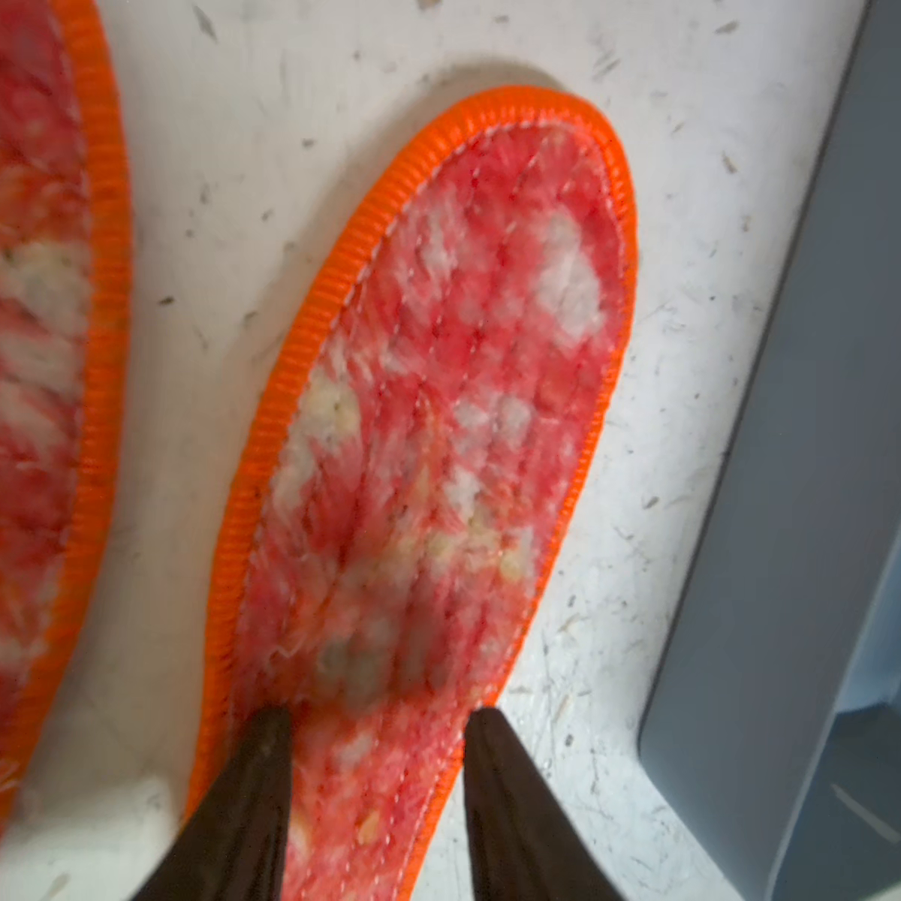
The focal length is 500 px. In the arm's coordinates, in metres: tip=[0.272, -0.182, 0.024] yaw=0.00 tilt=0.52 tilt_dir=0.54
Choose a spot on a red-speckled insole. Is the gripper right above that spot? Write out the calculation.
Red-speckled insole: pixel (441, 429)
Spot straight below the gripper: (368, 710)
Error right in the picture ≈ 0.014 m
Error up in the picture ≈ 0.053 m
Picture right, in the arm's axes = (cos(yaw), sin(yaw)) = (cos(0.00), sin(0.00)) = (1.000, 0.000)
Picture up, in the arm's axes = (-sin(yaw), cos(yaw)) = (0.000, 1.000)
Move = error right × picture right + error up × picture up = 0.014 × (1.000, 0.000) + 0.053 × (0.000, 1.000) = (0.014, 0.053) m
Target = tip + move = (0.272, -0.182) + (0.014, 0.053) = (0.286, -0.129) m
Length of the move = √(0.014² + 0.053²) = 0.055 m
Lined up (within 0.02 m)? 0.055 ≥ 0.02, so no
